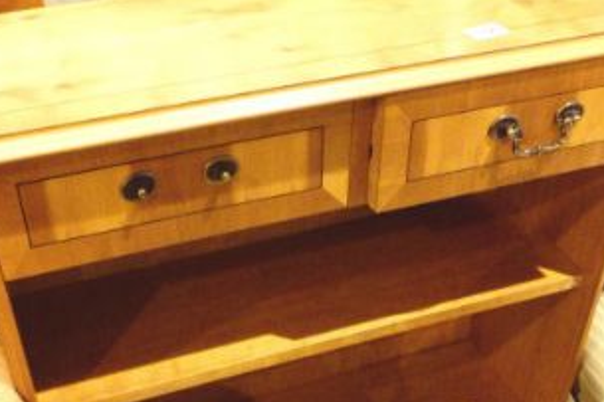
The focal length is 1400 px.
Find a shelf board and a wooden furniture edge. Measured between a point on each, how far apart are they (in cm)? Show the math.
Shelf board: pixel (274, 305), depth ≈ 171.2 cm
Wooden furniture edge: pixel (272, 98), depth ≈ 141.5 cm
Difference across the image ≈ 20.9 cm
Depth difference = 171.2 - 141.5 = 29.7 cm
Straight-line distance = sqrt(difference across the image^2 + depth difference^2) = sqrt(20.9^2 + 29.7^2) = 36.3 cm
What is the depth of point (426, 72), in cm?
145.2
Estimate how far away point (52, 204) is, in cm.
141.3
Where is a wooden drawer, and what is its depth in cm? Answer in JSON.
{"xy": [177, 197], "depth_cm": 145.1}
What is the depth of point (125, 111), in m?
1.385
